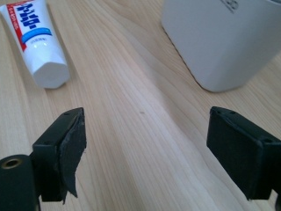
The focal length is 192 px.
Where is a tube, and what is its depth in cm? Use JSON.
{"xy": [36, 43], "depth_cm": 18.9}
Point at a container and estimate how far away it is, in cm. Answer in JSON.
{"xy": [233, 41], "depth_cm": 15.3}
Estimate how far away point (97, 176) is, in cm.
16.7
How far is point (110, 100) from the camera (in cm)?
20.6
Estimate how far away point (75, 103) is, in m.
0.201
